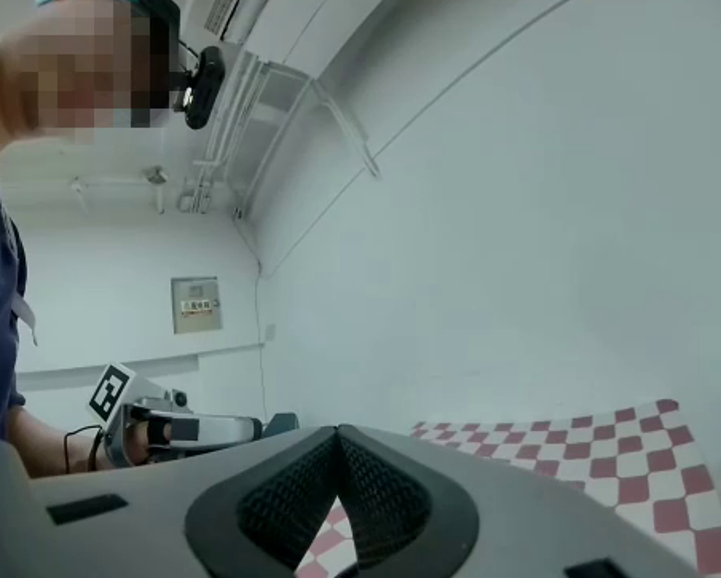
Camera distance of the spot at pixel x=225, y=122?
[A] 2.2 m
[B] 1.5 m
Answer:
B
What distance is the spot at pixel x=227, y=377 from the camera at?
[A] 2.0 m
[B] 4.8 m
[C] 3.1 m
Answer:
A
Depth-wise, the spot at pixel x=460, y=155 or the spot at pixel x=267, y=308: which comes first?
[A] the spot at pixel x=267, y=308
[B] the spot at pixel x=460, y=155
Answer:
B
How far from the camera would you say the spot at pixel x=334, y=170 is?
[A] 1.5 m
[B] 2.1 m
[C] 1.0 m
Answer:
A
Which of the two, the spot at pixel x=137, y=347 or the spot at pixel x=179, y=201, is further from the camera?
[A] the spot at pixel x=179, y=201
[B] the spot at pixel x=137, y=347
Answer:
A
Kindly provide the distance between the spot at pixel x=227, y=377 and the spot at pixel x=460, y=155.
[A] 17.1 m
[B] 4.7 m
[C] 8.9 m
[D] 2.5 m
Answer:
D
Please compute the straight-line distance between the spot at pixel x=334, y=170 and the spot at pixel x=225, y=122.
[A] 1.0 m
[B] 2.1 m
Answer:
A
